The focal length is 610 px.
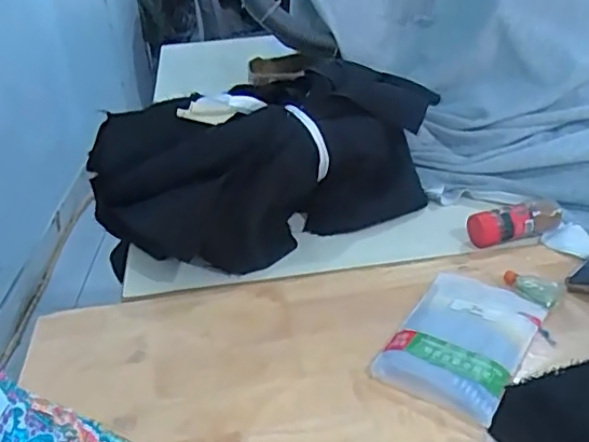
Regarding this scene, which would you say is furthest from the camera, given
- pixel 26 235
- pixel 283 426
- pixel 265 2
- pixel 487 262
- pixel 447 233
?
pixel 26 235

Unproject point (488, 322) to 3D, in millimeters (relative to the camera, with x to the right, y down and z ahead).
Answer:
(186, 98, 585)

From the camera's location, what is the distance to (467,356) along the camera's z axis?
21.63 inches

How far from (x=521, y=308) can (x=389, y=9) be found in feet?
2.06

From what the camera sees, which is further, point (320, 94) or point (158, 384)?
point (320, 94)

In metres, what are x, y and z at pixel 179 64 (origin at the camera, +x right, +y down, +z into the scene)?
(-0.294, -0.402, 1.563)

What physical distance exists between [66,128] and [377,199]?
175.5 cm

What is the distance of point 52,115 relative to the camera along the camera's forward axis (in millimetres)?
2230

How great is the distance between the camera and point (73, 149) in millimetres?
2234

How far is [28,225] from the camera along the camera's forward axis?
2.17 meters

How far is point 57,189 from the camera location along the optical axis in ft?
7.23

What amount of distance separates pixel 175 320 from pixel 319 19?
2.007 feet

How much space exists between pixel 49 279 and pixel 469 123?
1.66 meters

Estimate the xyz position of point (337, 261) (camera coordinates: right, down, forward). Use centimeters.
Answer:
(5.1, 4.8, 72.8)

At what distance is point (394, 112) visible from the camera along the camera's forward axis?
792mm

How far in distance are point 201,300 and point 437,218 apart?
328 millimetres

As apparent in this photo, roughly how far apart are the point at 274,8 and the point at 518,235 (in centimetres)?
52.6

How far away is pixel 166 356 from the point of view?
59.7 centimetres

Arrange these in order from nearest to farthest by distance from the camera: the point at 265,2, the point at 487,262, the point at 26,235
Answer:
1. the point at 487,262
2. the point at 265,2
3. the point at 26,235

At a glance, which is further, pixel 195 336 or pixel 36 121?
pixel 36 121

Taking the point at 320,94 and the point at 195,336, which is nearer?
the point at 195,336

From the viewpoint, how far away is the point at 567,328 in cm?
59.2

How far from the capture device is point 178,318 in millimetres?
647
